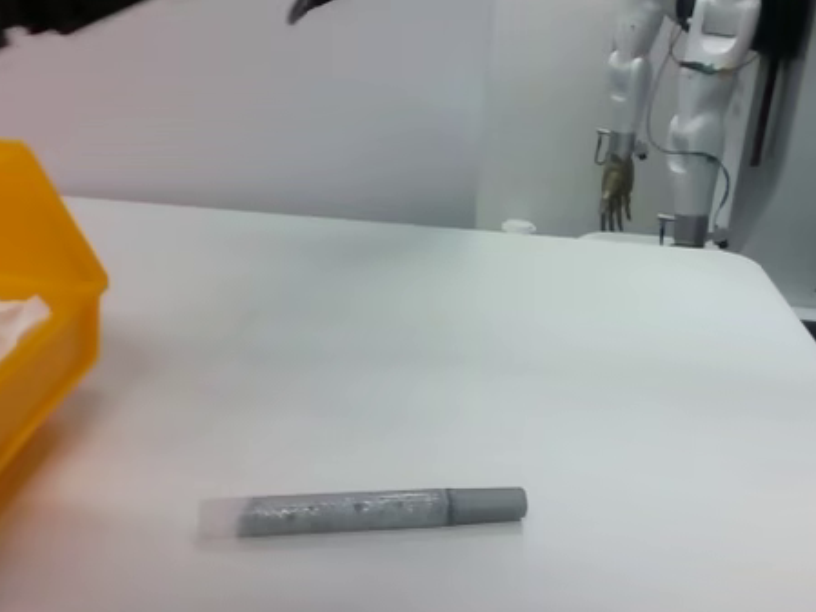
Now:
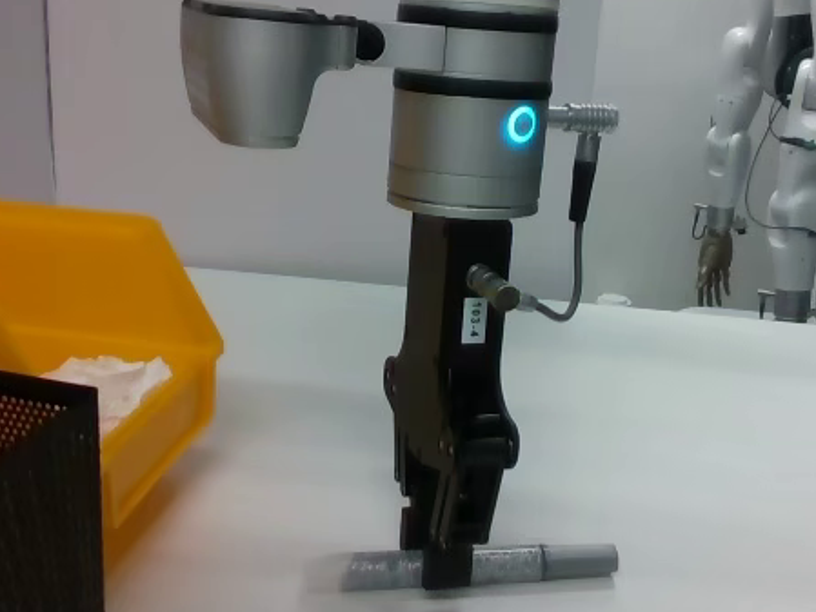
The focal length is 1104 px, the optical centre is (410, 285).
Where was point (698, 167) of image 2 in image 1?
[601, 93]
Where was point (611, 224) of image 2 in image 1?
[515, 150]
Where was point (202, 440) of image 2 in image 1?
[89, 383]
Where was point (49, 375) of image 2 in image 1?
out of view
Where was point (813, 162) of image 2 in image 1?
[712, 87]
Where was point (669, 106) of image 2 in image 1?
[572, 30]
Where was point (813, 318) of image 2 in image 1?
[710, 242]
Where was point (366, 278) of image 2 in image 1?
[264, 208]
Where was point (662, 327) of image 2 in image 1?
[566, 255]
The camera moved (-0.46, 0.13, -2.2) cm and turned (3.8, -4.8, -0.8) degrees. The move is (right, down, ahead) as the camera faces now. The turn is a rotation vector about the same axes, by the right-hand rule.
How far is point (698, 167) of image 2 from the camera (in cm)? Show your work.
In image 1: (601, 93)
Lens distortion: small
Without the rotation = (601, 93) rotated by (-3.8, 4.8, 0.8) degrees = (698, 168)
Disparity in y = 168 − 167 = 1 px, too small to triangulate
Depth ≈ 245.7 cm
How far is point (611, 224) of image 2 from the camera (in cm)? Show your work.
In image 1: (515, 150)
Lens distortion: small
Without the rotation = (515, 150) rotated by (-3.8, 4.8, 0.8) degrees = (610, 225)
Disparity in x = 610 − 611 = -1 px, too small to triangulate
Depth ≈ 253.3 cm
